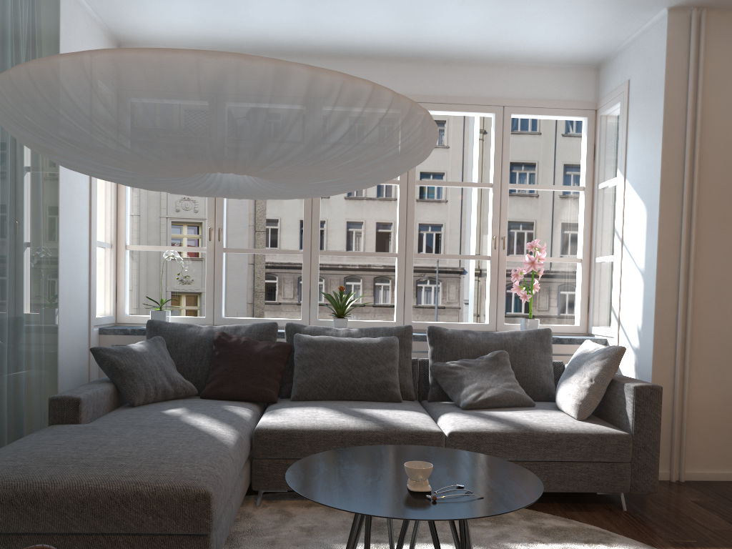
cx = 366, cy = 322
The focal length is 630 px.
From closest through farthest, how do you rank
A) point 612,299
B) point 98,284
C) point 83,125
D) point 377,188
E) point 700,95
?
point 83,125
point 700,95
point 612,299
point 98,284
point 377,188

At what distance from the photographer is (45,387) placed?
3423mm

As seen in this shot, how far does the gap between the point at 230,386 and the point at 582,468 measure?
77.9 inches

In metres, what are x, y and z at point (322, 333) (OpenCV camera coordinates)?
(-0.28, 0.07, 4.01)

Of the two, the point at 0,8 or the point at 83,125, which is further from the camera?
the point at 0,8

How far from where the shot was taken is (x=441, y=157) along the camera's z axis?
5720cm

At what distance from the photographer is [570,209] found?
51797 mm

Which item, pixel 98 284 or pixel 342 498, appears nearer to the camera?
pixel 342 498

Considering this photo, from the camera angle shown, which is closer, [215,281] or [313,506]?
[313,506]

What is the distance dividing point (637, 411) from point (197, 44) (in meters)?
3.70

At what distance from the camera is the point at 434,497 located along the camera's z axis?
1.84 m

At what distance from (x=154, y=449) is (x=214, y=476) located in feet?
1.19

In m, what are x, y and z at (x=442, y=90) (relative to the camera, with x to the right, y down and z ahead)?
(0.56, -1.68, 4.58)

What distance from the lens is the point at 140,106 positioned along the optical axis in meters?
1.60

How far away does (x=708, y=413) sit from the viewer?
3.81 meters

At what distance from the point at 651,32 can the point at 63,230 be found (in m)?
3.71

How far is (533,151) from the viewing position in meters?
52.7

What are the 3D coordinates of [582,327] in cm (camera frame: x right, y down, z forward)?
(162, 4, 471)

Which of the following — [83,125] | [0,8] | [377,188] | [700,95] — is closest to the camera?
[83,125]

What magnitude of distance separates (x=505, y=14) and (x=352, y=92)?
8.71 feet

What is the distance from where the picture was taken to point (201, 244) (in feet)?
198

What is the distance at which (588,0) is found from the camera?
3621 mm

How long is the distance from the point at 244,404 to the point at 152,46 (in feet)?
8.80
